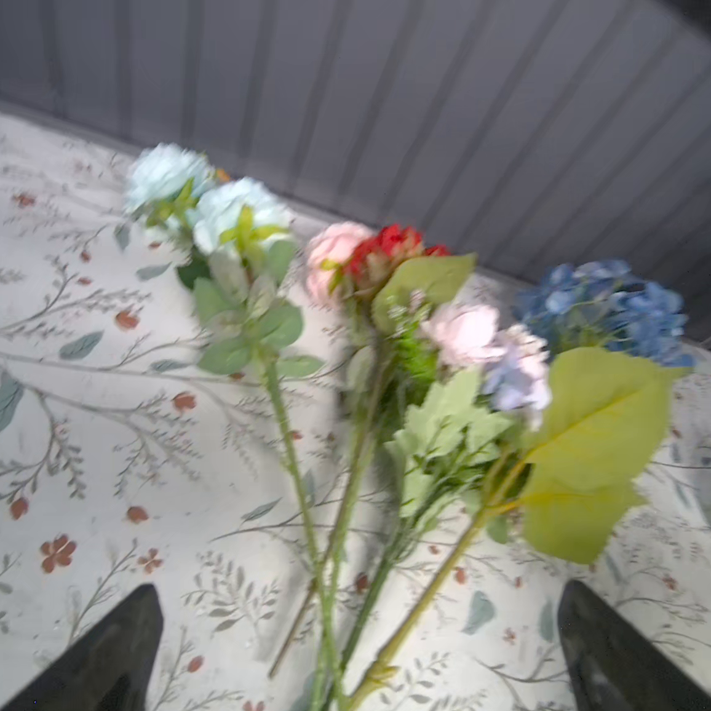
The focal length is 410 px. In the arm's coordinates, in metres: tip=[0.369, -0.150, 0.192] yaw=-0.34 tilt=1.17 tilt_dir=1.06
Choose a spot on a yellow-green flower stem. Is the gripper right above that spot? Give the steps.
Yellow-green flower stem: at (379, 672)
Spot straight below the gripper: (229, 676)
Offset right in the image ≈ 0.073 m
Offset up in the image ≈ 0.001 m
Image right, in the arm's axes = (cos(yaw), sin(yaw)) = (cos(-0.34), sin(-0.34)) = (0.943, -0.333)
Image up, in the arm's axes = (-sin(yaw), cos(yaw)) = (0.333, 0.943)
Move = offset right × image right + offset up × image up = 0.073 × (0.943, -0.333) + 0.001 × (0.333, 0.943) = (0.069, -0.023) m
New position = tip + move = (0.369, -0.150) + (0.069, -0.023) = (0.438, -0.173) m
Length of the move = √(0.069² + (-0.023)²) = 0.073 m
Lined up (within 0.02 m)? 0.073 ≥ 0.02, so no
